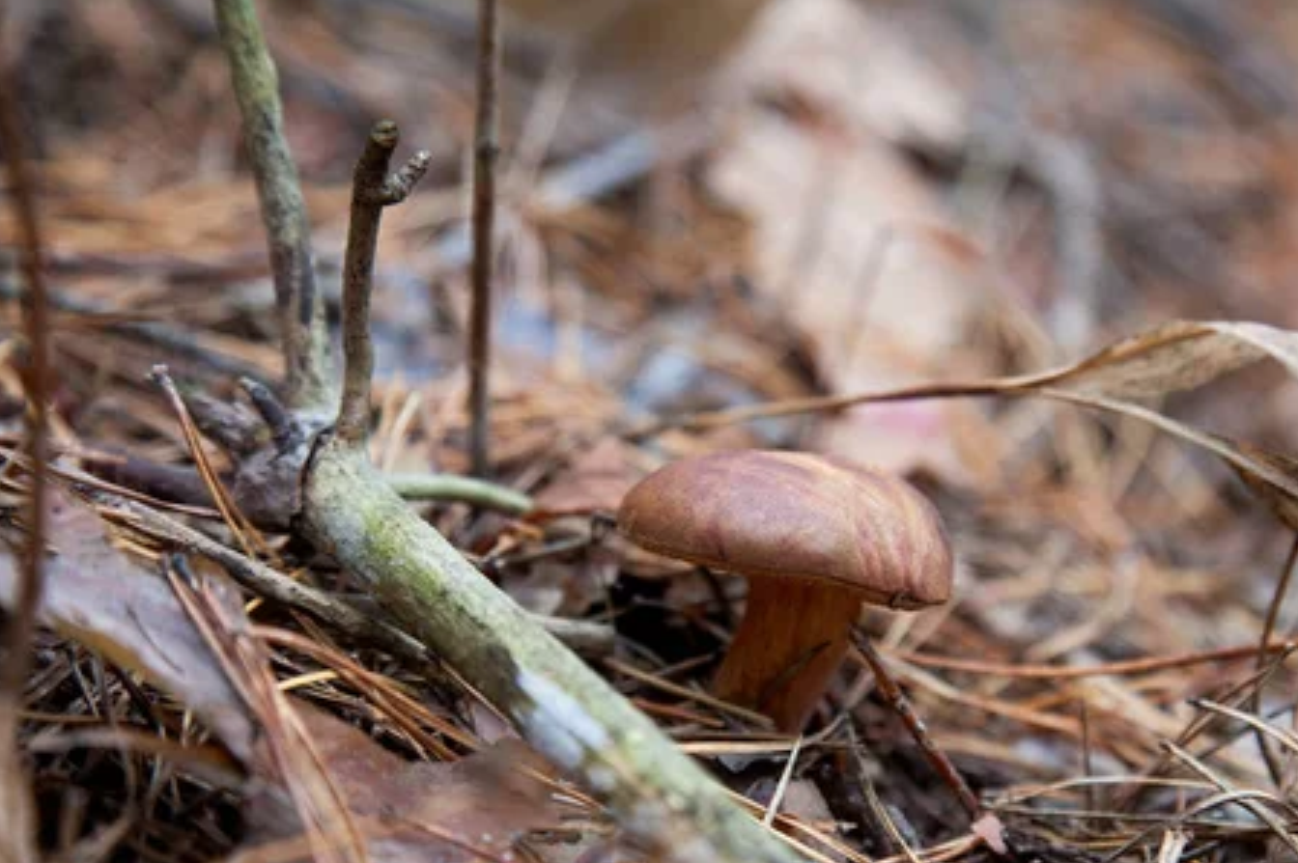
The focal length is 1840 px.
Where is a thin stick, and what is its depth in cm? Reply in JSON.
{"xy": [1119, 667], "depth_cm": 33.7}
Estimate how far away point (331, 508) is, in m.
0.261
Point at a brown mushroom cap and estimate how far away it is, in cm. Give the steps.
Pixel: (795, 522)
Edge pixels: (627, 493), (948, 551)
Span in pixels = √((948 − 627)² + (551 − 493)²) = 326 px
True span ≈ 4.7 cm
Depth = focal length × true span / span in pixels = 1840 × 4.7 / 326 = 26.5 cm
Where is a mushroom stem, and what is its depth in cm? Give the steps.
Pixel: (786, 647)
Edge pixels: (751, 708), (821, 583)
Span in pixels = √((821 − 751)² + (708 − 583)²) = 143 px
True span ≈ 2.3 cm
Depth = focal length × true span / span in pixels = 1840 × 2.3 / 143 = 29.6 cm
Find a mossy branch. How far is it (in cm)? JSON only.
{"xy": [517, 635], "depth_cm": 24.0}
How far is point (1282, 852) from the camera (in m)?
0.291
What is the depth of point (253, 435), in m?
0.284
